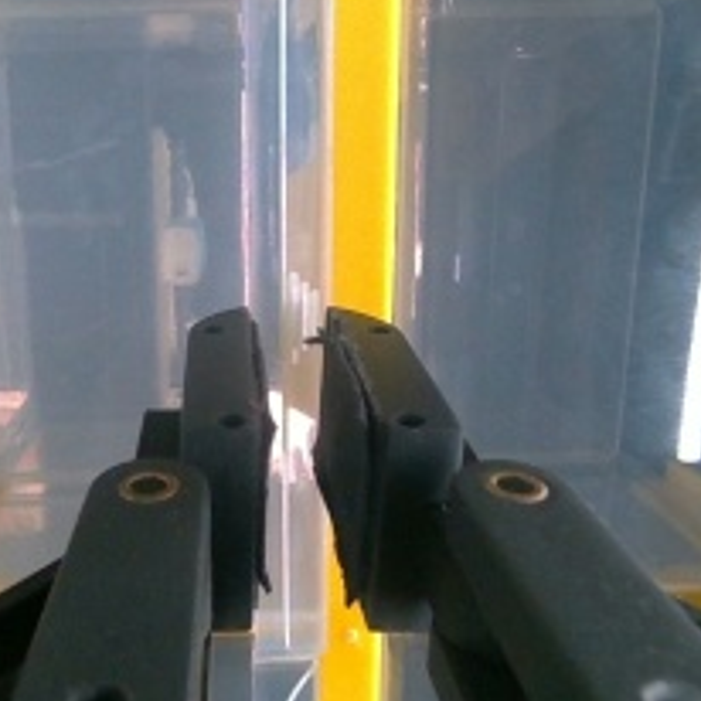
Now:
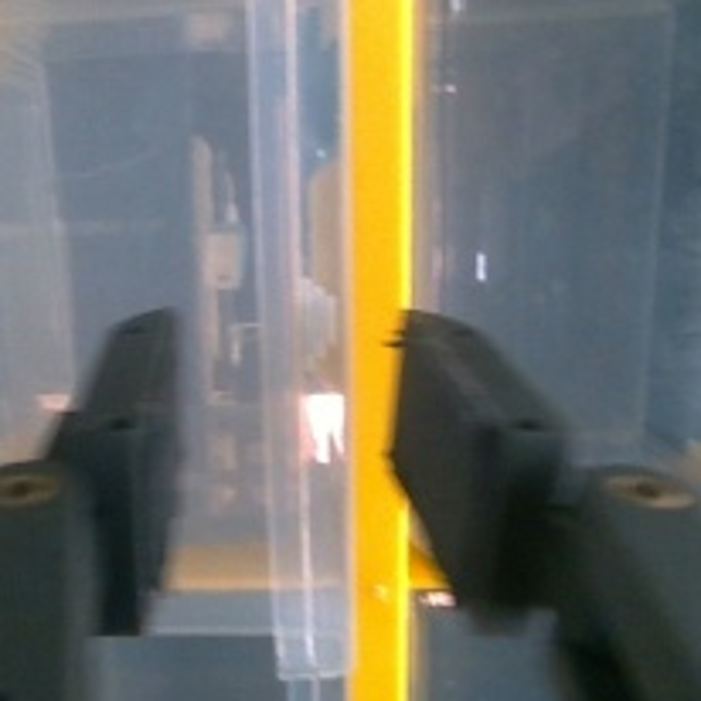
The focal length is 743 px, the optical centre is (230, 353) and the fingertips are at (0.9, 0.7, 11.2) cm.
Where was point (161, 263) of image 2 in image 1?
[119, 258]
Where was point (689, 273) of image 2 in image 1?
[677, 289]
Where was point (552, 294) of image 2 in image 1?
[529, 303]
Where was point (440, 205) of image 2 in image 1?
[421, 206]
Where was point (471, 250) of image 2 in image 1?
[449, 252]
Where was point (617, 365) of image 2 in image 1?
[595, 381]
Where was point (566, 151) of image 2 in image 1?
[543, 154]
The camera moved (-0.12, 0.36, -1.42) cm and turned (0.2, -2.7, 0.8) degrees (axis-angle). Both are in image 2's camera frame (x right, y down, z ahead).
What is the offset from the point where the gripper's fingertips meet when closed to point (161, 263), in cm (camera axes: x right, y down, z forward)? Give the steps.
Same point in image 1: (119, 258)
Lens distortion: small
With the camera's turn undone = (119, 258) rotated by (-0.2, 2.7, -0.8) degrees = (153, 262)
Parallax in x = 153 - 161 = -8 px, too small to triangulate
Depth by eye ≈ 19.8 cm
Right of the camera = (x - centre x) × depth / focal length = (161 - 230) × 19.8 / 743 = -1.8 cm
Down from the camera = (y - centre y) × depth / focal length = (263 - 353) × 19.8 / 743 = -2.4 cm
From the fingertips = (right, down, depth) - fingertips = (-1.8, -2.4, 19.8) - (0.9, 0.7, 11.2) = (-2.7, -3.1, 8.6) cm
Would the fingertips close on that exact spot? no
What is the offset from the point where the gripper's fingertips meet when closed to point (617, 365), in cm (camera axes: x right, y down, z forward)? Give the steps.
Same point in image 1: (595, 381)
Lens distortion: small
With the camera's turn undone = (595, 381) rotated by (-0.2, 2.7, -0.8) degrees = (640, 379)
Parallax in x = 640 - 617 = 23 px
Pixels from centre = 640 - 230 = 410 px
Depth = (focal length × move right - pixels from centre × move ahead) / parallax = (743 × (-0.12) - 410 × (-1.42)) / 23 = (-89.16 - (-582.2)) / 23 = 493.04 / 23 = 21.4 cm
Right of the camera ≈ 11.3 cm
Down from the camera ≈ 0.4 cm
From the fingertips = (right, down, depth) - fingertips = (11.3, 0.4, 21.4) - (0.9, 0.7, 11.2) = (10.4, -0.3, 10.2) cm
Would the fingertips close on that exact spot? no
